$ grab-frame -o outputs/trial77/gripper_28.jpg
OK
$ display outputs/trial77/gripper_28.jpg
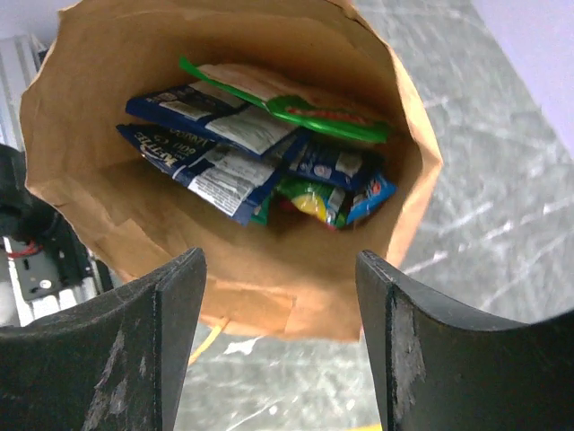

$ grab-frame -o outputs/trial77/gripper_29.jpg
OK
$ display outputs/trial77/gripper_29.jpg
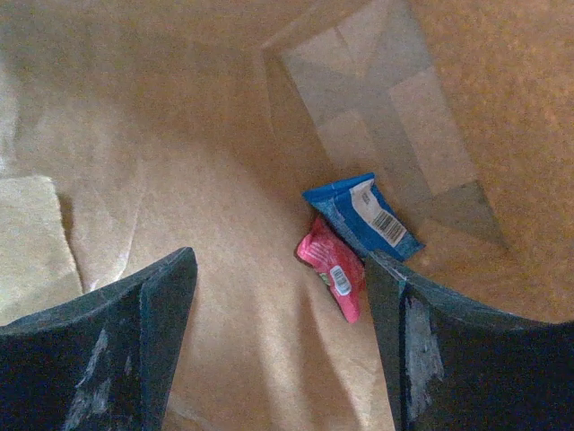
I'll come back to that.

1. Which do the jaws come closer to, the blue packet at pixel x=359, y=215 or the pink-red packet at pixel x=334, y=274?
the pink-red packet
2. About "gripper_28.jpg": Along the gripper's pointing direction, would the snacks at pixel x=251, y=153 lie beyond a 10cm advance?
yes
